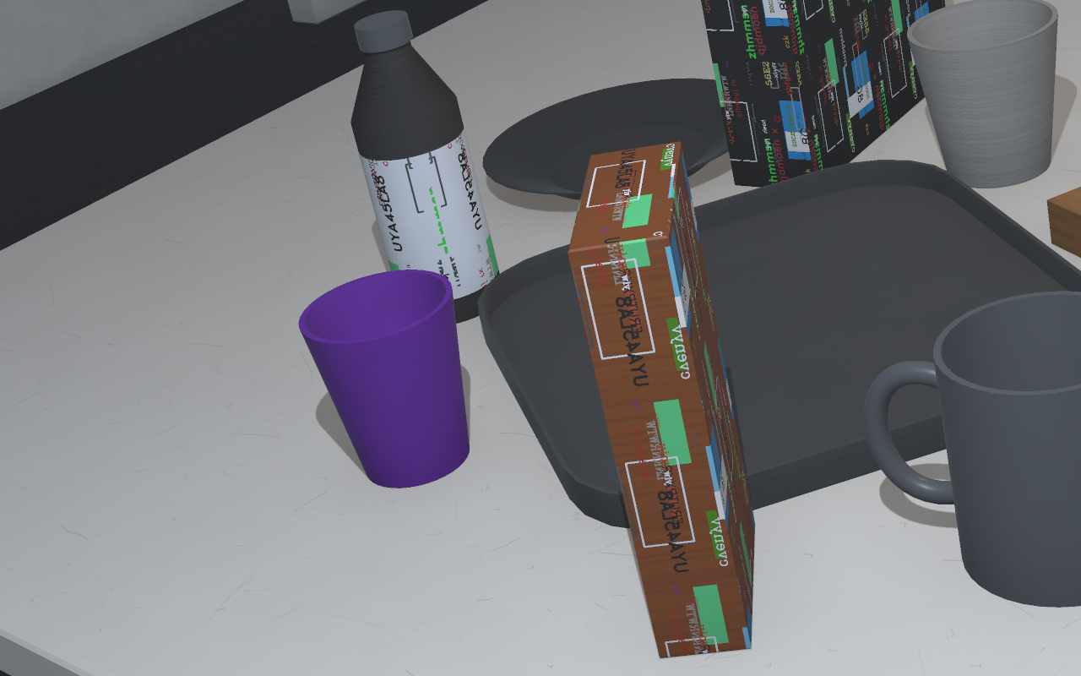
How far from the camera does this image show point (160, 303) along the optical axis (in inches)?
50.04

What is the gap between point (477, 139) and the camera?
1.415m

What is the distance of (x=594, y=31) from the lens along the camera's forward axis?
157.4 cm

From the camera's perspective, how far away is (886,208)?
1.160 meters

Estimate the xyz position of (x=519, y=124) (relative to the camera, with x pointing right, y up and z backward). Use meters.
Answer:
(-0.014, 0.144, -1.360)

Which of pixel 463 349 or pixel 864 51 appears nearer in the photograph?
pixel 463 349

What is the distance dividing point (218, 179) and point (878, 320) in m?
0.590

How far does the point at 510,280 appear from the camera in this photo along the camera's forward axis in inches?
45.64

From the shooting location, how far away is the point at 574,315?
1.121 meters

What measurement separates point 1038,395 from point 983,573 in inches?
3.72

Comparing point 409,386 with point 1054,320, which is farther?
point 409,386

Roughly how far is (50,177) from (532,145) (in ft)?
7.646

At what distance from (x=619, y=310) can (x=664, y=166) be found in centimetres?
7.5

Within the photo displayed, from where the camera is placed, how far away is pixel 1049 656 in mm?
772

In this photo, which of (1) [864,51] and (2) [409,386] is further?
(1) [864,51]

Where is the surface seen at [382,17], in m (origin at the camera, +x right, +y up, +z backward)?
(-0.086, 0.176, -1.108)

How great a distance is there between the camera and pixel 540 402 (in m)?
1.038

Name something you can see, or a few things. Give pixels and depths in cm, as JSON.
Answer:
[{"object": "bottle", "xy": [420, 164], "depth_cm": 110.9}, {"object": "box", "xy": [665, 397], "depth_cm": 76.7}]
